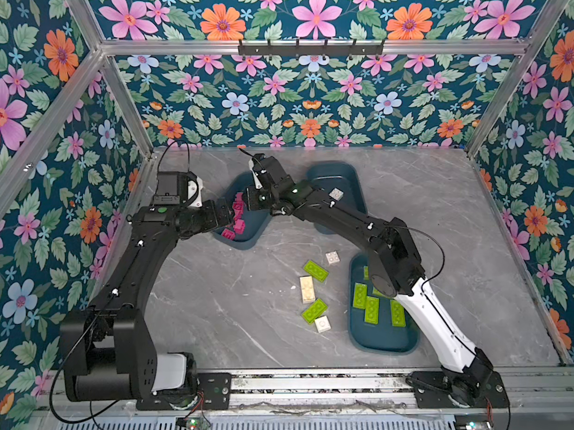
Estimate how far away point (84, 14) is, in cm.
86.7
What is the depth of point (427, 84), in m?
1.065
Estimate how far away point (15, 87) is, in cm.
69.1
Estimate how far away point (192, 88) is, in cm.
106.7
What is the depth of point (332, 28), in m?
0.924
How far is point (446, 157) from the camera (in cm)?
120.2
